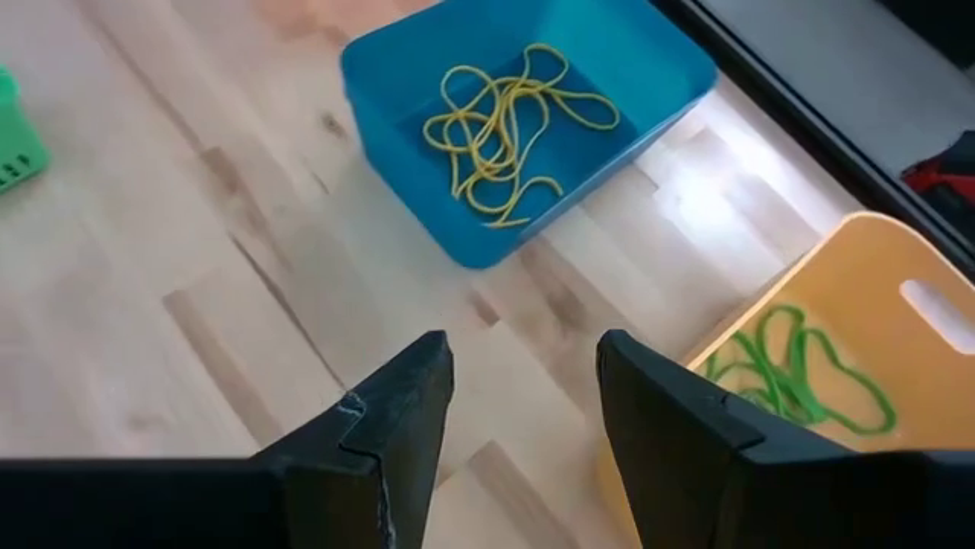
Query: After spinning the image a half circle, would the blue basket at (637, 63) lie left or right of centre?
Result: left
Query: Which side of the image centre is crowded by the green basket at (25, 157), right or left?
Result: left
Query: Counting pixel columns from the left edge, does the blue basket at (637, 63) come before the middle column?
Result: no
